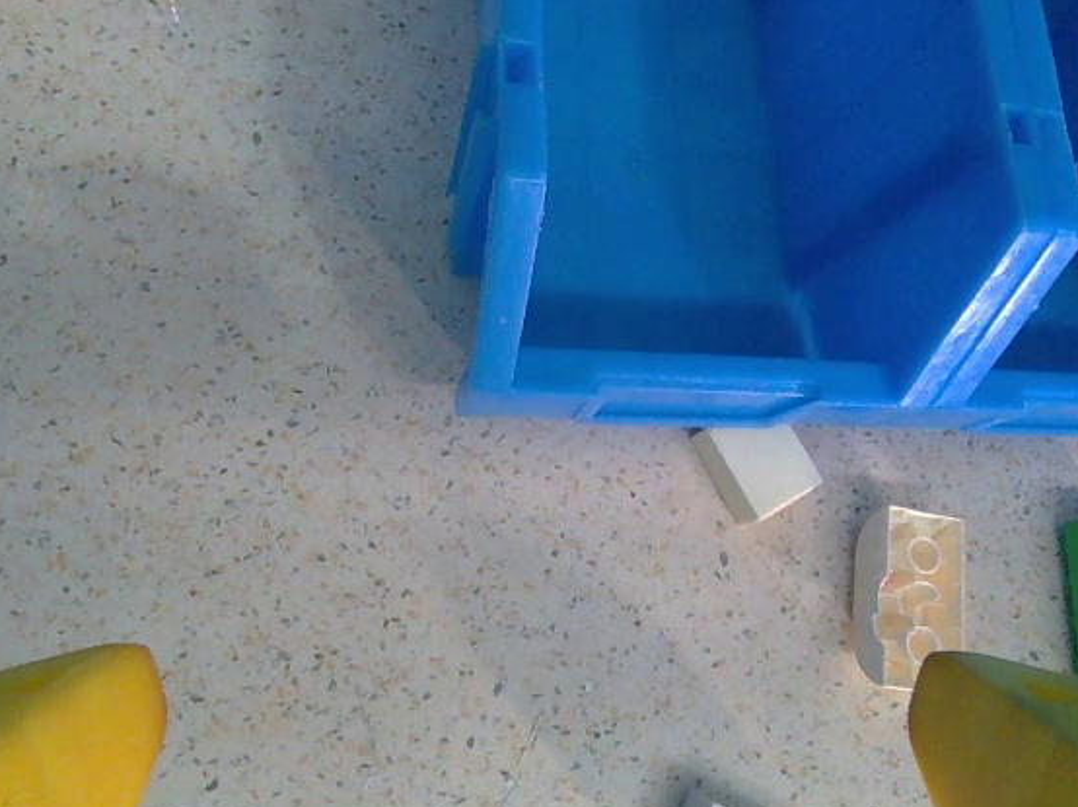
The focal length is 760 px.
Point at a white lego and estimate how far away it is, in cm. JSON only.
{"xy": [909, 551], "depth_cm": 27.4}
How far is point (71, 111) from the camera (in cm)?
26.8
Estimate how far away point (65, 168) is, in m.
0.262
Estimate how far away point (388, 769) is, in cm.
23.9
